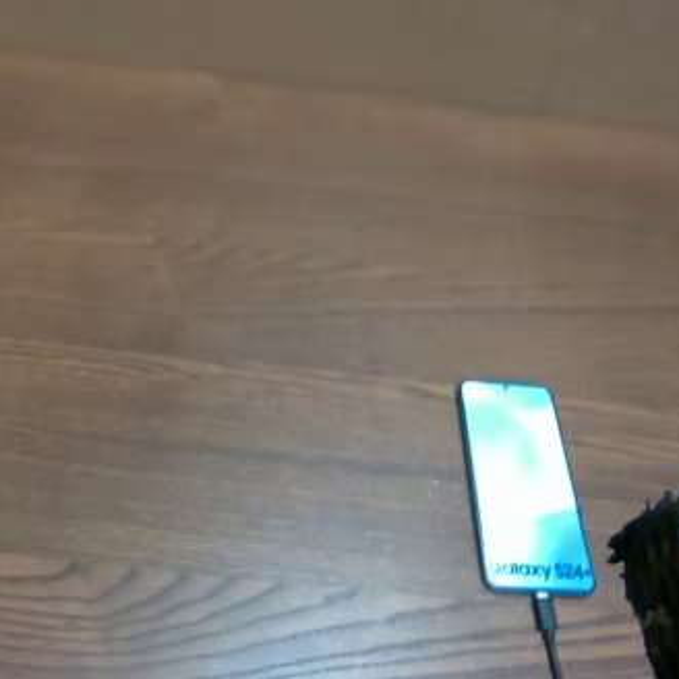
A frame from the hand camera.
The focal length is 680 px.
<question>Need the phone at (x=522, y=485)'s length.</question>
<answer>0.157 meters</answer>
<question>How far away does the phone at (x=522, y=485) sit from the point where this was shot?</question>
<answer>0.486 meters</answer>
